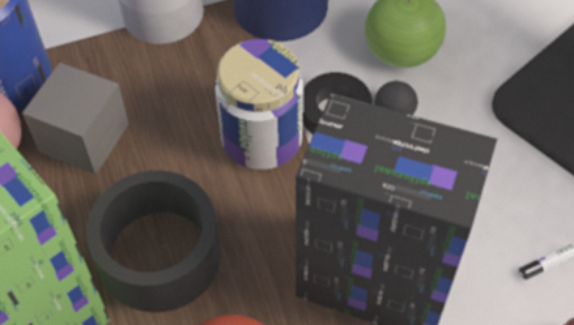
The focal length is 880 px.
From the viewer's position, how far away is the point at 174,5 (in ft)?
2.501

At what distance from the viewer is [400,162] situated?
1.713ft

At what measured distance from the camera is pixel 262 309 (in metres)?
0.657

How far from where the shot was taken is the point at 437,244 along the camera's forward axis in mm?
526

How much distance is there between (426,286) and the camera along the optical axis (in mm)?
573

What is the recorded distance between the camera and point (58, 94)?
696 mm

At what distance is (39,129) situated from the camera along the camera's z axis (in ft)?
2.288

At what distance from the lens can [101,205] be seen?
2.132 feet

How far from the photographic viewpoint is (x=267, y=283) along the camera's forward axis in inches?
26.31
